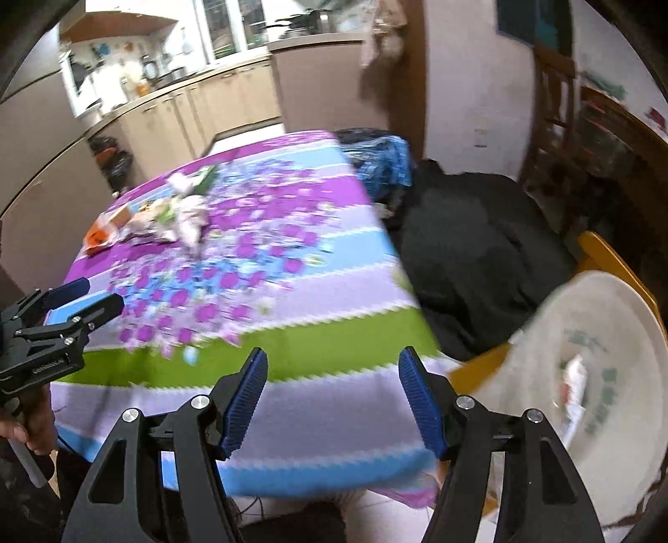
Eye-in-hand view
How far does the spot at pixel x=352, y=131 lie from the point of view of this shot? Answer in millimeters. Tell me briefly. Looks like 1070mm.
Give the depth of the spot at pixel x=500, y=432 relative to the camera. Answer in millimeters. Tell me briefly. It's roughly 61mm from the lens.
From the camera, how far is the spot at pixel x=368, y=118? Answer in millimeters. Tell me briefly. Estimated at 1104mm.
